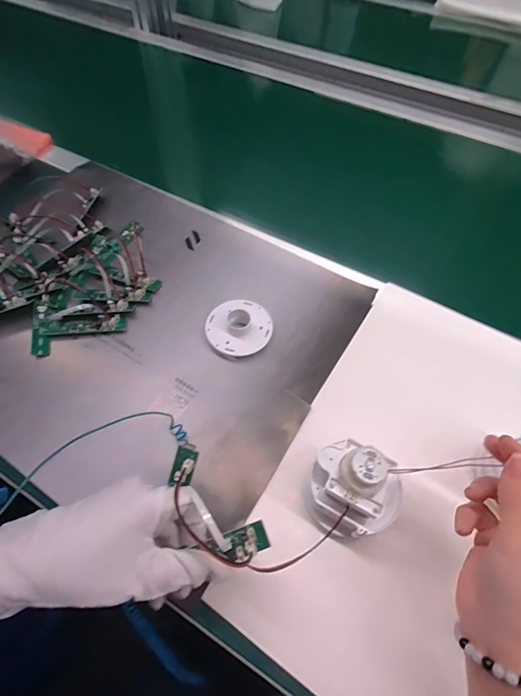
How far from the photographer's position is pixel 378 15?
1177 millimetres

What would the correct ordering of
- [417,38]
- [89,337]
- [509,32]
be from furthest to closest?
[417,38] → [509,32] → [89,337]

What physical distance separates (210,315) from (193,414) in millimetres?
110

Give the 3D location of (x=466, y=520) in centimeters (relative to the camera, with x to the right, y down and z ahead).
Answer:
(13.2, 11.1, 23.5)

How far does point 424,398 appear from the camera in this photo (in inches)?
15.36

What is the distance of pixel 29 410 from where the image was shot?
0.350 meters

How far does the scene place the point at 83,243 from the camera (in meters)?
0.434

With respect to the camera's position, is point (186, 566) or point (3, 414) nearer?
point (186, 566)

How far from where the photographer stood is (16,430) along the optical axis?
33.8 cm

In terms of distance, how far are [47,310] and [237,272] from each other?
219 mm

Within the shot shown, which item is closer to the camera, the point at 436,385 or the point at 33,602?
the point at 33,602

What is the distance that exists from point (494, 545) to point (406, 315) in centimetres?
27.5

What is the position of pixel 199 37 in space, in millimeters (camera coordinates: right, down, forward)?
(-167, -850, 1000)

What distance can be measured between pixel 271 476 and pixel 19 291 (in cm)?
34.1

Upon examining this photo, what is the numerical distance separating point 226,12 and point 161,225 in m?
1.553

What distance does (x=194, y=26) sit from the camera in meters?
0.981

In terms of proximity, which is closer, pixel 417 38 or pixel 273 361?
pixel 273 361

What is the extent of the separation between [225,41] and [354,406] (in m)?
1.143

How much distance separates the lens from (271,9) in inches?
40.25

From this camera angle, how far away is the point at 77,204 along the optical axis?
0.492m

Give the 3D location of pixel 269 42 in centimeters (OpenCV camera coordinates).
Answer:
(2.8, -92.0, 110.0)

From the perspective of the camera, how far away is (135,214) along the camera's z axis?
1.622ft

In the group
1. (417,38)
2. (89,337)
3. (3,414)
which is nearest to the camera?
(3,414)
